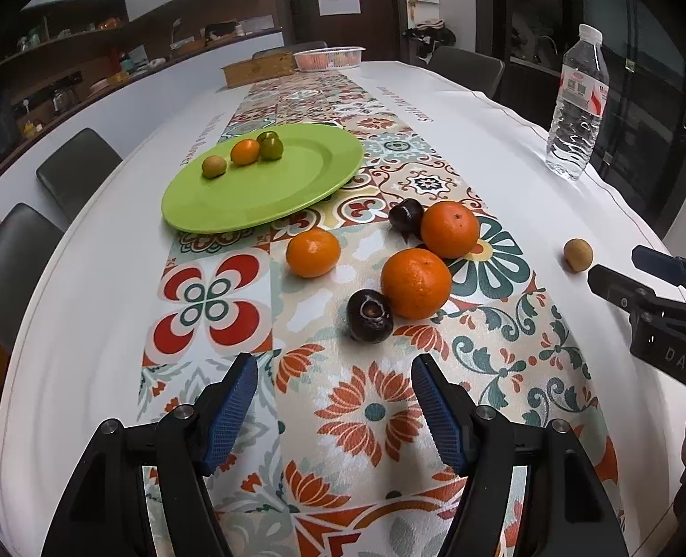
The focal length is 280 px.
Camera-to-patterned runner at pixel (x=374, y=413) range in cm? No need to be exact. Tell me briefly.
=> Somewhere near 13 centimeters.
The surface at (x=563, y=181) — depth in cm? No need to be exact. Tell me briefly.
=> Roughly 26 centimeters from the viewpoint.
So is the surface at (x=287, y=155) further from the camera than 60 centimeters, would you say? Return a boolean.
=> false
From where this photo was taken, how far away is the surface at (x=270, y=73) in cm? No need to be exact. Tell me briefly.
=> The camera is 77 centimeters from the surface at (x=270, y=73).
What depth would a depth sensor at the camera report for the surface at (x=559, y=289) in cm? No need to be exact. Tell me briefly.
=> The depth is 16 centimeters.
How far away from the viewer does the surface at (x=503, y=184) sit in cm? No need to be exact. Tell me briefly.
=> It's 25 centimeters away.
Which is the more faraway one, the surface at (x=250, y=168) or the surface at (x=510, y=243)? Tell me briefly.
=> My answer is the surface at (x=250, y=168).
